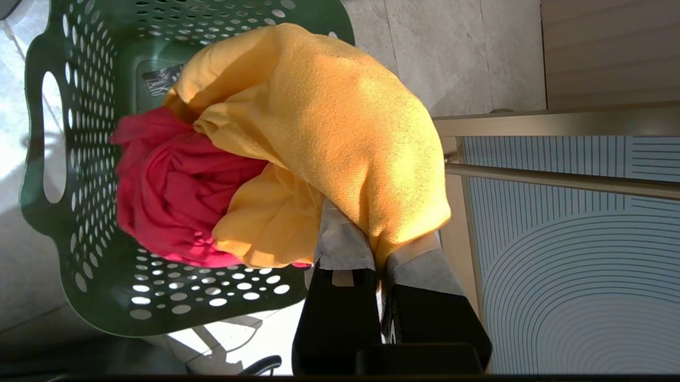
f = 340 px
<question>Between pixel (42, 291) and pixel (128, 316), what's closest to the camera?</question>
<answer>Pixel (128, 316)</answer>
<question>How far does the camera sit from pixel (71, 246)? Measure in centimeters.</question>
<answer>About 33.0 cm</answer>
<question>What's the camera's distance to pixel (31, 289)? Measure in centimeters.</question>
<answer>About 52.3 cm</answer>
